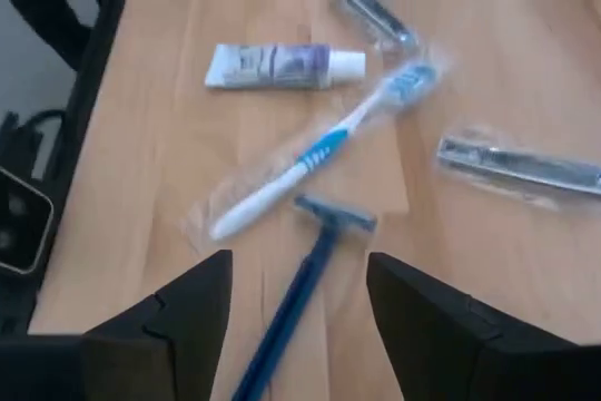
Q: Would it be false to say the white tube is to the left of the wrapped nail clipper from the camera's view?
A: no
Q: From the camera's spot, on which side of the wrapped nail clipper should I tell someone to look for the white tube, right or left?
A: left
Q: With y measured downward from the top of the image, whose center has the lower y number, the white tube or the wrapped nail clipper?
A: the white tube
